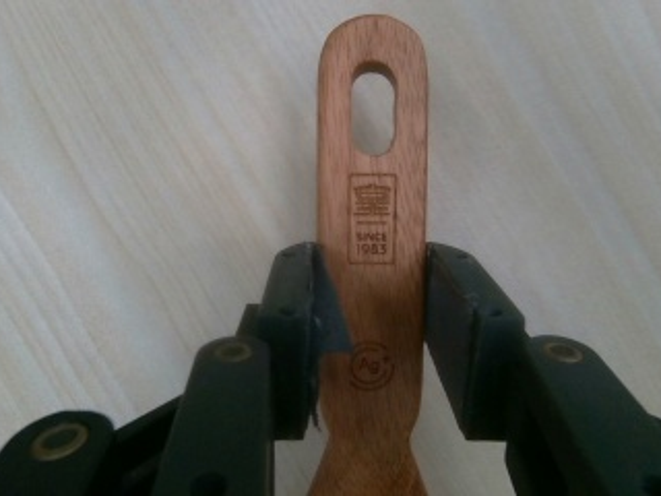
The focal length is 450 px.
The camera is separated from point (25, 265) by 12.9 cm.
Comparing how far point (358, 348) and point (189, 298) are from the camera, the farther is point (189, 298).
From point (432, 50) to point (189, 298) it is 10.4 cm.
The camera sees point (98, 370) at a depth of 13.0 cm.
